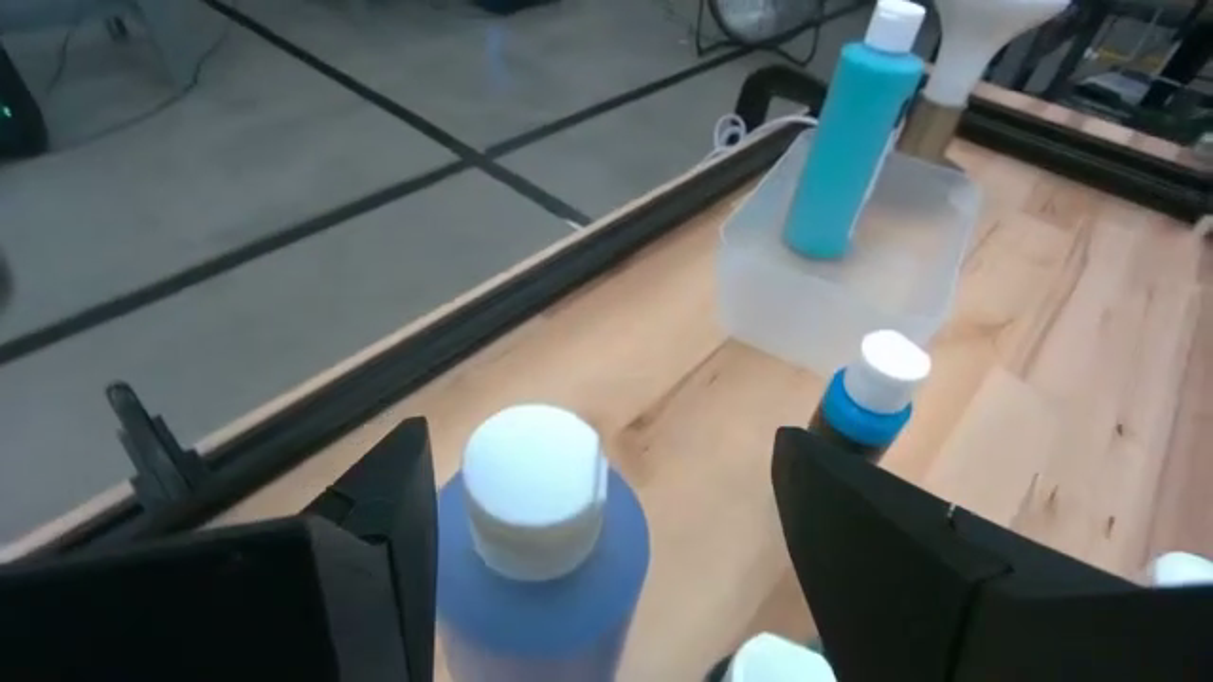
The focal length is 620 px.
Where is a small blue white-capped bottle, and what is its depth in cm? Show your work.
Pixel: (865, 408)
Endpoints: (836, 373), (910, 411)
Size in pixels = √((910 - 836)² + (411 - 373)²) = 83 px
Actual size ≈ 3.2 cm
Distance from the camera = focal length × actual size / size in pixels = 620 × 3.2 / 83 = 23.9 cm
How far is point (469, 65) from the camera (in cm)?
271.0
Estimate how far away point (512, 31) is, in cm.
302.6
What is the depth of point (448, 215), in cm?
189.5
